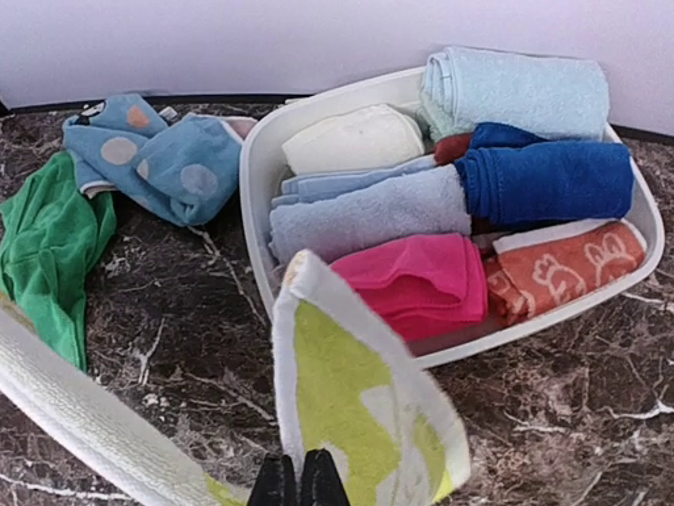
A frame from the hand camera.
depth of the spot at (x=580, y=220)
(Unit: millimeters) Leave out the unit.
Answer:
360
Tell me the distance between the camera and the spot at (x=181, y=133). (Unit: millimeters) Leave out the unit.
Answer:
466
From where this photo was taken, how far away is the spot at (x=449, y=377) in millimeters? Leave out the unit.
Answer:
375
